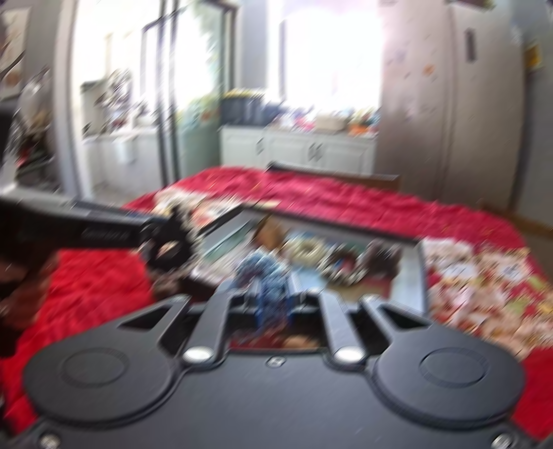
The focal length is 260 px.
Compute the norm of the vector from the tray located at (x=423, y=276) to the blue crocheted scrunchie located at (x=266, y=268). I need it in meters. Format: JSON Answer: {"estimate_m": 0.24}
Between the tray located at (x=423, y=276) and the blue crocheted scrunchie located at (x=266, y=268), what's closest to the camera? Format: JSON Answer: {"estimate": "blue crocheted scrunchie"}
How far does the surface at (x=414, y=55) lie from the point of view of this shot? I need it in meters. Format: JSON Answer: {"estimate_m": 1.03}
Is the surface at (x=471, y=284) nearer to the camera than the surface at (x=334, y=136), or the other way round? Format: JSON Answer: {"estimate": "surface at (x=471, y=284)"}
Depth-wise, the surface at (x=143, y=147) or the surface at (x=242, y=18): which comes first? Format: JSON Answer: {"estimate": "surface at (x=242, y=18)"}
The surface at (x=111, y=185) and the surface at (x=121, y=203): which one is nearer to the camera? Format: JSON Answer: {"estimate": "surface at (x=121, y=203)"}
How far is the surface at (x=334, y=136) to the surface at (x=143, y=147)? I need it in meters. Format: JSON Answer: {"estimate_m": 1.99}
